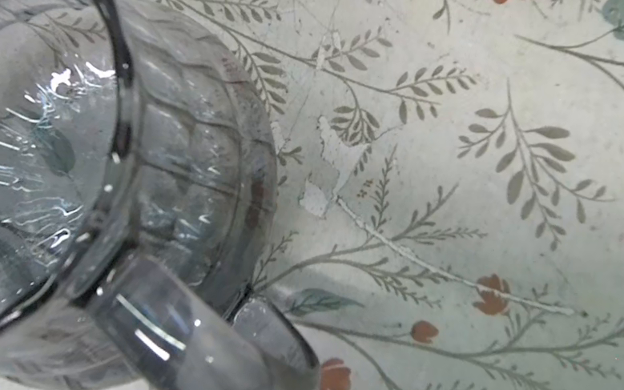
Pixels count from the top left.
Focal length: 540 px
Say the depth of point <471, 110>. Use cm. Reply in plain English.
From the viewpoint of this photo, point <471, 110> is 18 cm away.

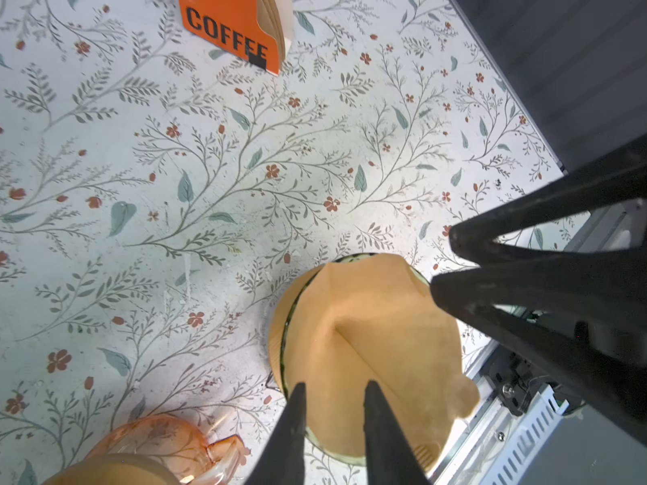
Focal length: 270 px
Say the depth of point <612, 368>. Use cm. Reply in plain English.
From the viewpoint of this photo, point <612, 368> is 8 cm away.

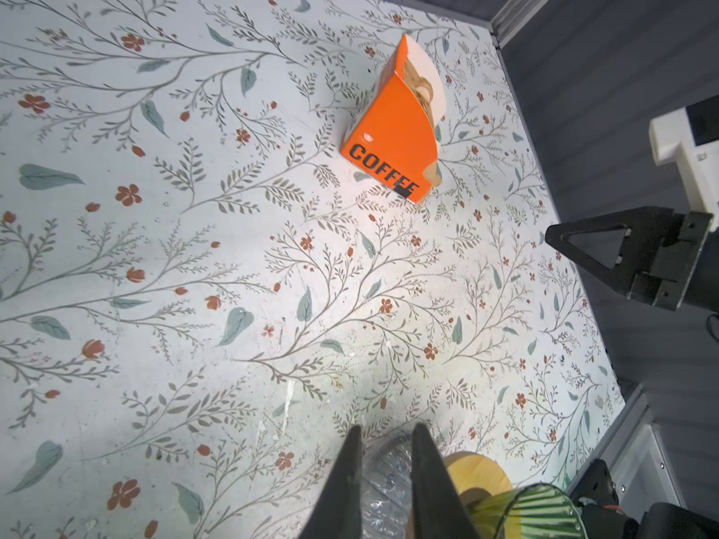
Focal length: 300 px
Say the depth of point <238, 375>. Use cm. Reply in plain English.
From the viewpoint of this photo, point <238, 375> is 26 cm away.

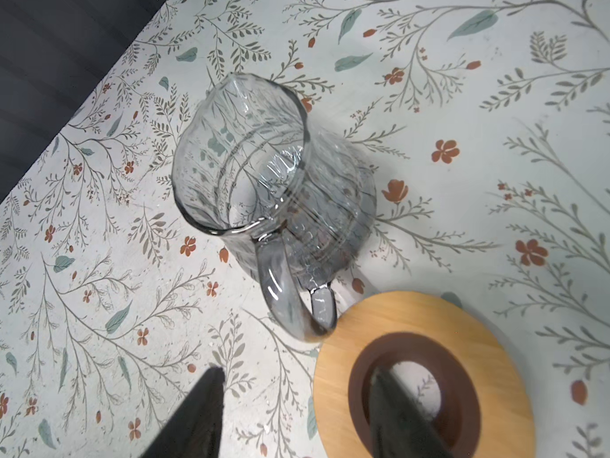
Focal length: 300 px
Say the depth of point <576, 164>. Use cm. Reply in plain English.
From the viewpoint of this photo, point <576, 164> is 17 cm away.

